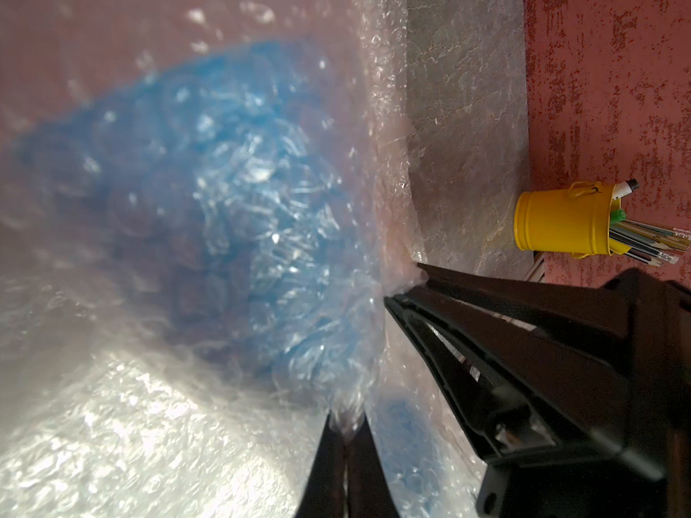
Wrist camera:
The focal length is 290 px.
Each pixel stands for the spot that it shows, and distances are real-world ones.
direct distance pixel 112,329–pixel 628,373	184 mm.
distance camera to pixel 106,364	119 mm.
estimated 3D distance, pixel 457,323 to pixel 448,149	272 mm.
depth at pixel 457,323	101 mm.
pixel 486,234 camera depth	405 mm.
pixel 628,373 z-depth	86 mm.
